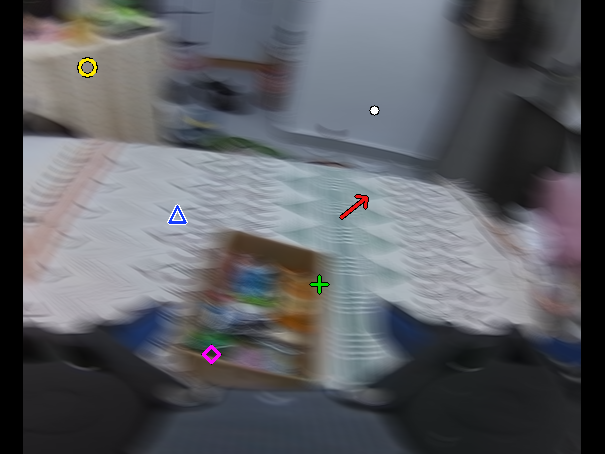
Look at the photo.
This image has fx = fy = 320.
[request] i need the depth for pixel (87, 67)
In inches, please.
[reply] 24.4 inches.
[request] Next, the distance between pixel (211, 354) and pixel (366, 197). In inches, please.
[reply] 20.4 inches.
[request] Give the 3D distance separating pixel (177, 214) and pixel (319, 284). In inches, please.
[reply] 12.7 inches.
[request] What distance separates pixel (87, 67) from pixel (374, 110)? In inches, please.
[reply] 56.7 inches.
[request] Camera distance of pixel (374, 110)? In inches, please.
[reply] 65.2 inches.
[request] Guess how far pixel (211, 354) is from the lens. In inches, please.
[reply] 14.4 inches.
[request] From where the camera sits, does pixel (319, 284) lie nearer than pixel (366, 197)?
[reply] Yes.
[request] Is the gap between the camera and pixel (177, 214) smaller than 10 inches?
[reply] No.
